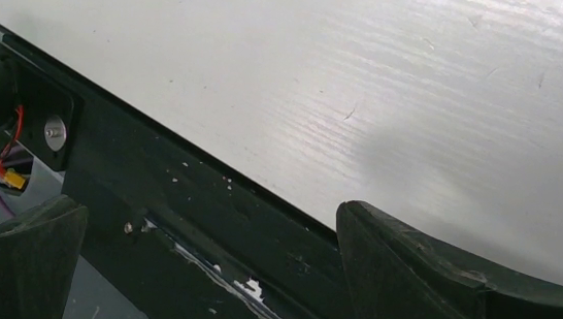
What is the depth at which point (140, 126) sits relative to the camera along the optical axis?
1.001 feet

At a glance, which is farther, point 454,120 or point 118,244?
point 118,244

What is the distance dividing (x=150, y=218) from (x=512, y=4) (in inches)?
9.56

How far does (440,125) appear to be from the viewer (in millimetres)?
211

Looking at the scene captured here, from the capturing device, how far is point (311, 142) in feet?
0.796

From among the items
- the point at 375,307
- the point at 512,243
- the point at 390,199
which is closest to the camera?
the point at 375,307

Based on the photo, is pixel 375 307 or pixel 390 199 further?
pixel 390 199

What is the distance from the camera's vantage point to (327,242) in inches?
9.65

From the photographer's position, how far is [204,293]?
288 millimetres

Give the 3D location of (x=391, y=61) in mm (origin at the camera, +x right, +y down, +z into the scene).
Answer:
(51, -46, 219)

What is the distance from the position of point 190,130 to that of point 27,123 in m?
0.184

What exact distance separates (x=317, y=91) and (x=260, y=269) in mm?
110

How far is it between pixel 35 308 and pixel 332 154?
164mm

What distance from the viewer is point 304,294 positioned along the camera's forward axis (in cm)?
25.4

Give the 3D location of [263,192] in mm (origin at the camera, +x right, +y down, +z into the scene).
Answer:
(-11, 19, 263)

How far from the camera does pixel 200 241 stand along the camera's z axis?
0.288m

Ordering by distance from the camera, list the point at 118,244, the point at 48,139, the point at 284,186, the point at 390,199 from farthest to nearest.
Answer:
the point at 48,139 > the point at 118,244 > the point at 284,186 > the point at 390,199

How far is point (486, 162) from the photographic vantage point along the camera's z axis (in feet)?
0.668

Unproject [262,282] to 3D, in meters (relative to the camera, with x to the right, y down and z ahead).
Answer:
(-0.012, 0.073, 0.266)

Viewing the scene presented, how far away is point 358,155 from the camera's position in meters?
0.231

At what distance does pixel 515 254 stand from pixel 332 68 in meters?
0.116

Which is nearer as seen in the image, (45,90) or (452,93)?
(452,93)

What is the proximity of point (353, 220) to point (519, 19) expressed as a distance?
0.387ft
